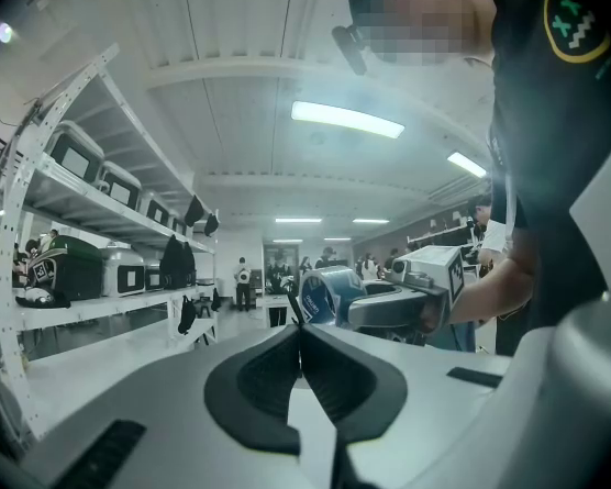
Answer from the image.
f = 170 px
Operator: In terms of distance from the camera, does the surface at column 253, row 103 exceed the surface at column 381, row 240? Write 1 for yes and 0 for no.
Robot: 0
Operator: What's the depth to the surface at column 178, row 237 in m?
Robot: Around 1.01 m
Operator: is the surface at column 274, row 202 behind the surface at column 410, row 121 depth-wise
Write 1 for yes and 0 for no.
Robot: 1
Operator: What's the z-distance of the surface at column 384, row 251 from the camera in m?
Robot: Around 4.87 m
